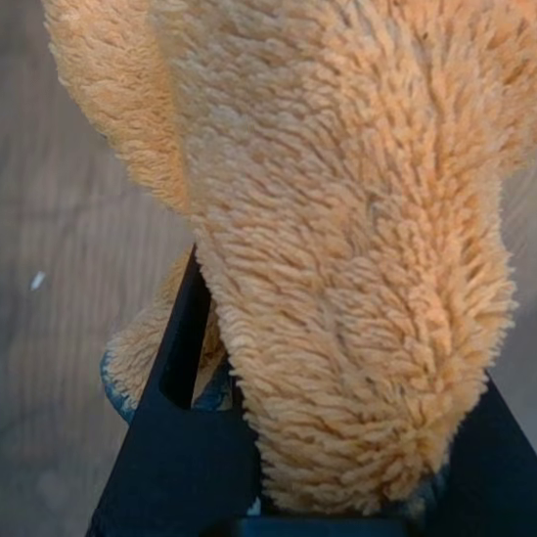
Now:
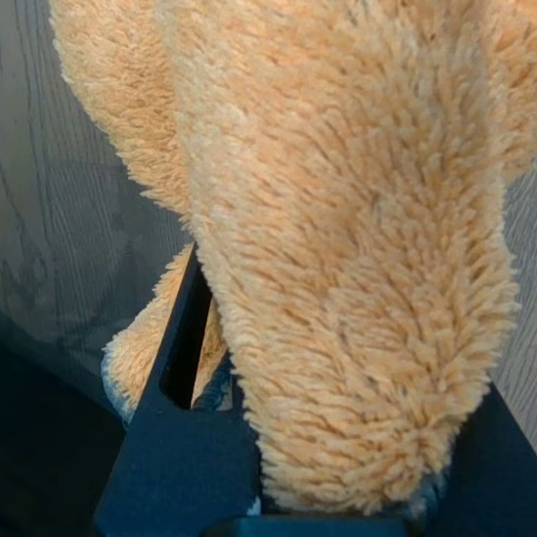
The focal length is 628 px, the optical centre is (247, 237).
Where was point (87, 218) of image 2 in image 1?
out of view
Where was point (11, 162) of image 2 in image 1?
out of view
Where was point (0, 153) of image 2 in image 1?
out of view
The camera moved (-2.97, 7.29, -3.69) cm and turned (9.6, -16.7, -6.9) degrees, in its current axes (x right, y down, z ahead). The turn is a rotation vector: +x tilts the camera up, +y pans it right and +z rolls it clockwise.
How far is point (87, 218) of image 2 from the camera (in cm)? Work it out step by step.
Same point in image 1: out of view, so can't triangulate
Depth ≈ 47.7 cm
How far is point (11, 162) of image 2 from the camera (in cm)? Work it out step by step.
Same point in image 1: out of view, so can't triangulate
Depth ≈ 46.2 cm
